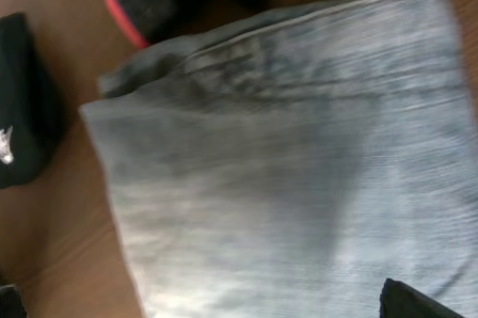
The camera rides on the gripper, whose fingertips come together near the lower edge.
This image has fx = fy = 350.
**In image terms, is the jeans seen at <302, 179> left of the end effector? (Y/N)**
N

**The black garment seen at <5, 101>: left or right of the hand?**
Left

